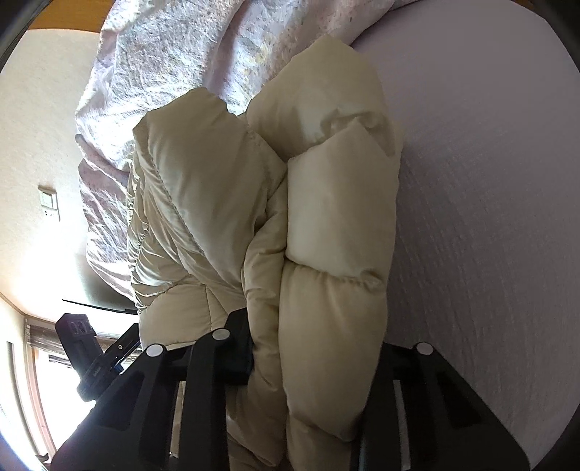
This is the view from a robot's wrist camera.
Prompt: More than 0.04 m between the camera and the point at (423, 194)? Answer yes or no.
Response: Yes

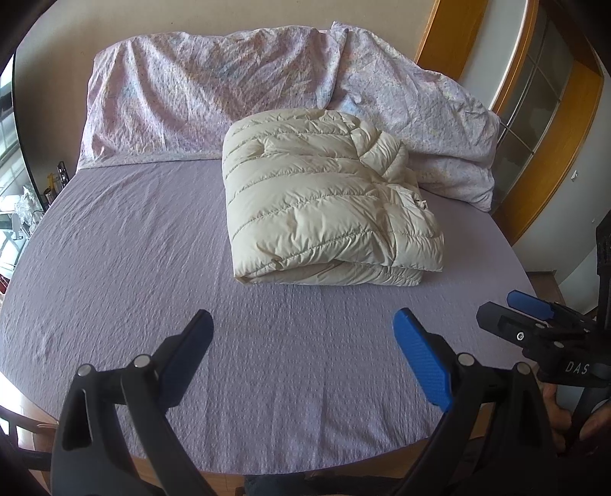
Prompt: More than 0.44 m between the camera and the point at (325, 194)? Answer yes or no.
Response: No

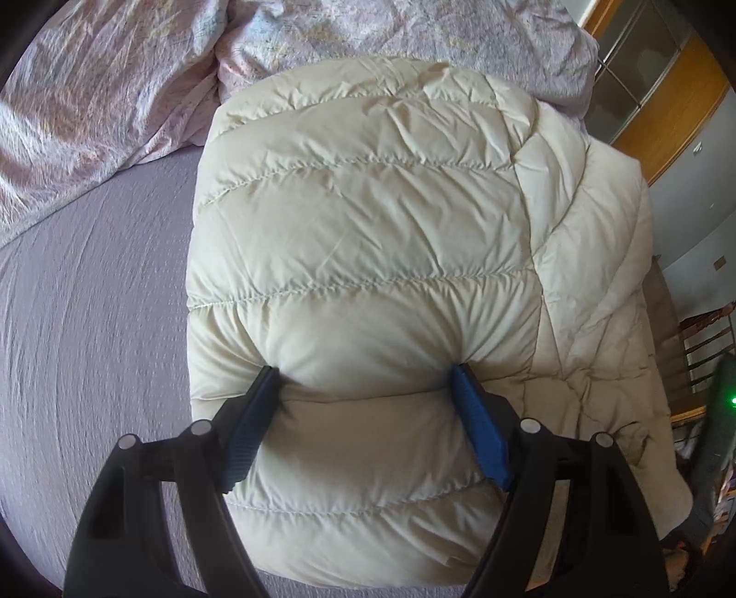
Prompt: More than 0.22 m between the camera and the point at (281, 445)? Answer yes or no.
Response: No

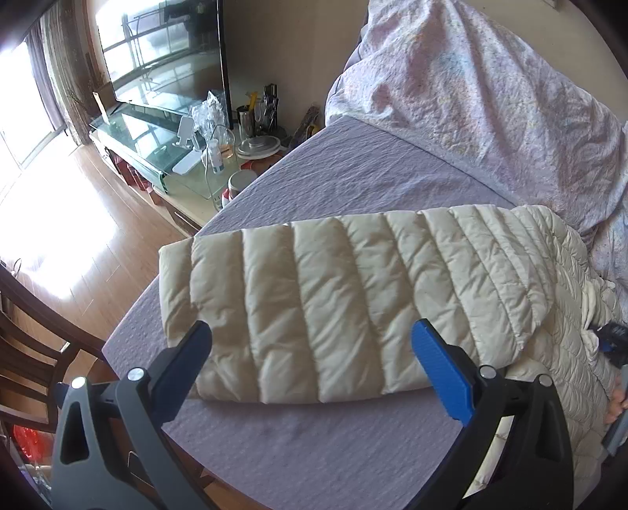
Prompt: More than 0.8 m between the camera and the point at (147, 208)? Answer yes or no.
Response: Yes

